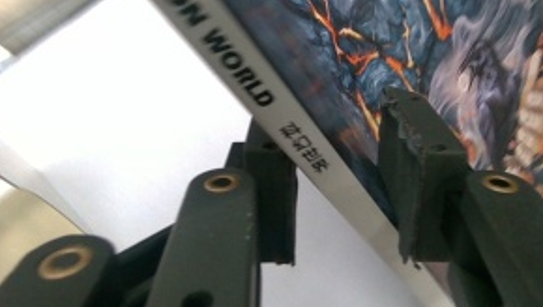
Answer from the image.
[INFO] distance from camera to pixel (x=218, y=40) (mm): 80
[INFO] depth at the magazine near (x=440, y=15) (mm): 148
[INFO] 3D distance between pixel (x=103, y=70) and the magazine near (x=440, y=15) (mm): 304
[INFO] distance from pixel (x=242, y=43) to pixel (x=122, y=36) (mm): 349
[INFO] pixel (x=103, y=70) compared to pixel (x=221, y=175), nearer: pixel (x=221, y=175)
